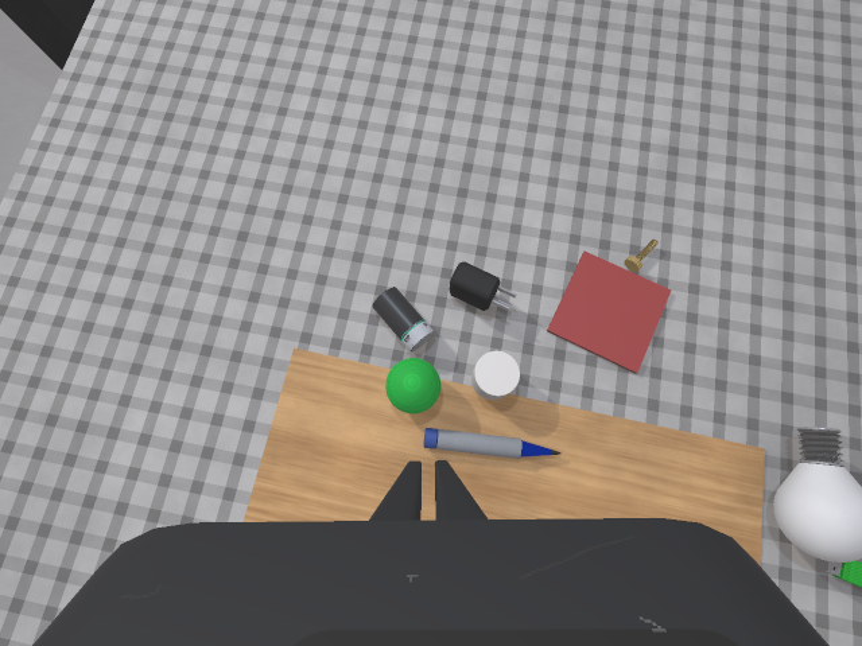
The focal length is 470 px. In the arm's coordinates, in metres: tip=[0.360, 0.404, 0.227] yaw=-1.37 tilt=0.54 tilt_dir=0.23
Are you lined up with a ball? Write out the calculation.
Ball: at (412, 385)
Where the gripper would land: (432, 451)
Gap right in the picture ≈ -0.014 m
Gap up in the picture ≈ 0.048 m
Picture right, in the arm's axes = (cos(yaw), sin(yaw)) = (cos(-1.37), sin(-1.37)) = (0.199, -0.980)
Picture up, in the arm's axes = (-sin(yaw), cos(yaw)) = (0.980, 0.199)
Move = gap right × picture right + gap up × picture up = -0.014 × (0.199, -0.980) + 0.048 × (0.980, 0.199) = (0.044, 0.023) m
Target = tip + move = (0.360, 0.404) + (0.044, 0.023) = (0.404, 0.427) m
Distance to move = √(0.044² + 0.023²) = 0.050 m
Lined up (within 0.02 m)? 0.050 ≥ 0.02, so no
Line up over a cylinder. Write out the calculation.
Cylinder: at (494, 374)
Where the gripper would land: (432, 451)
Gap right in the picture ≈ 0.048 m
Gap up in the picture ≈ 0.056 m
Picture right, in the arm's axes = (cos(yaw), sin(yaw)) = (cos(-1.37), sin(-1.37)) = (0.199, -0.980)
Picture up, in the arm's axes = (-sin(yaw), cos(yaw)) = (0.980, 0.199)
Move = gap right × picture right + gap up × picture up = 0.048 × (0.199, -0.980) + 0.056 × (0.980, 0.199) = (0.064, -0.036) m
Target = tip + move = (0.360, 0.404) + (0.064, -0.036) = (0.424, 0.368) m
Distance to move = √(0.064² + (-0.036)²) = 0.073 m
Lined up before the move (within 0.02 m)? 0.073 ≥ 0.02, so no
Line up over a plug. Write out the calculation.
Plug: at (477, 287)
Where the gripper would land: (432, 451)
Gap right in the picture ≈ 0.037 m
Gap up in the picture ≈ 0.125 m
Picture right, in the arm's axes = (cos(yaw), sin(yaw)) = (cos(-1.37), sin(-1.37)) = (0.199, -0.980)
Picture up, in the arm's axes = (-sin(yaw), cos(yaw)) = (0.980, 0.199)
Move = gap right × picture right + gap up × picture up = 0.037 × (0.199, -0.980) + 0.125 × (0.980, 0.199) = (0.130, -0.011) m
Target = tip + move = (0.360, 0.404) + (0.130, -0.011) = (0.490, 0.393) m
Distance to move = √(0.130² + (-0.011)²) = 0.130 m
Lined up before the move (within 0.02 m)? 0.130 ≥ 0.02, so no
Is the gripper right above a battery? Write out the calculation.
Battery: at (403, 319)
Where the gripper would land: (432, 451)
Gap right in the picture ≈ -0.022 m
Gap up in the picture ≈ 0.102 m
Picture right, in the arm's axes = (cos(yaw), sin(yaw)) = (cos(-1.37), sin(-1.37)) = (0.199, -0.980)
Picture up, in the arm's axes = (-sin(yaw), cos(yaw)) = (0.980, 0.199)
Move = gap right × picture right + gap up × picture up = -0.022 × (0.199, -0.980) + 0.102 × (0.980, 0.199) = (0.096, 0.042) m
Target = tip + move = (0.360, 0.404) + (0.096, 0.042) = (0.456, 0.446) m
Distance to move = √(0.096² + 0.042²) = 0.105 m
Lined up (within 0.02 m)? 0.105 ≥ 0.02, so no
